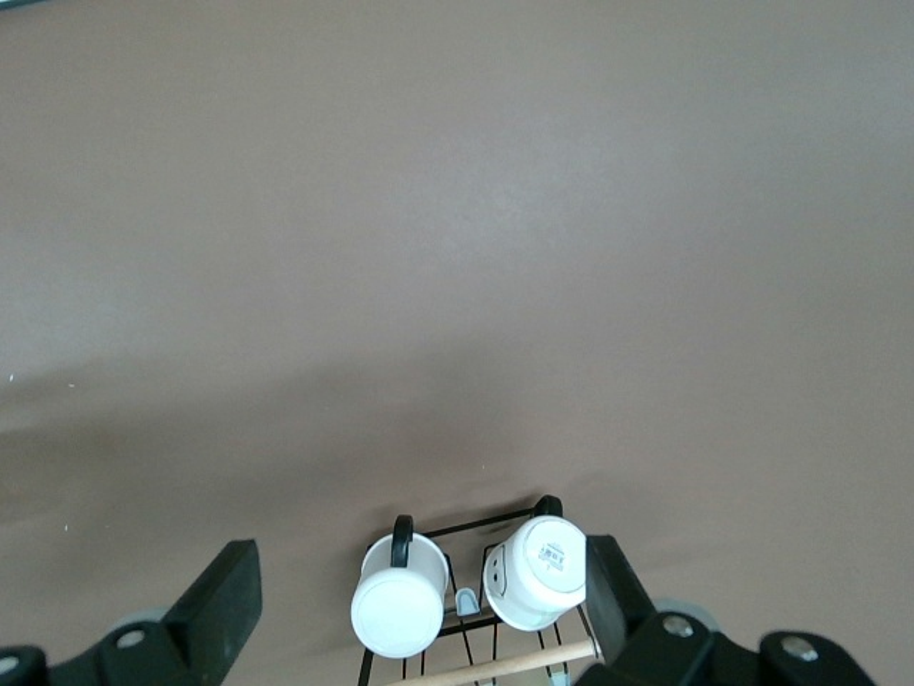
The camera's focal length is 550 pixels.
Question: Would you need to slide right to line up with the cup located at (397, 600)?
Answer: no

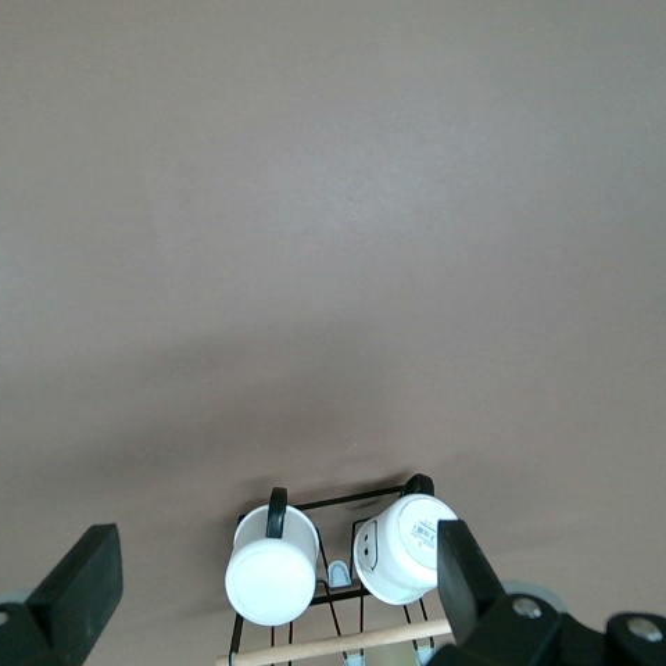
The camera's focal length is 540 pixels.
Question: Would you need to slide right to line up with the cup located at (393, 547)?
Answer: yes

